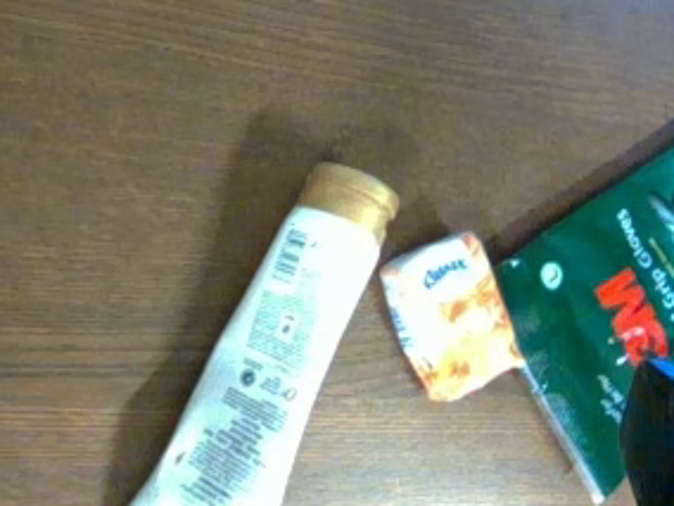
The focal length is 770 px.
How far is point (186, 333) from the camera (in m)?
0.380
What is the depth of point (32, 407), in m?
0.353
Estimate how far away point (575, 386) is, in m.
0.431
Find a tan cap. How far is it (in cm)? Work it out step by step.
Location: (345, 193)
Edges: (308, 176), (392, 216)
Span in pixels = sqrt((392 - 308)^2 + (216 - 176)^2) = 93 px
Real span ≈ 4.5 cm
Distance = focal length * real span / span in pixels = 770 * 4.5 / 93 = 37.3 cm
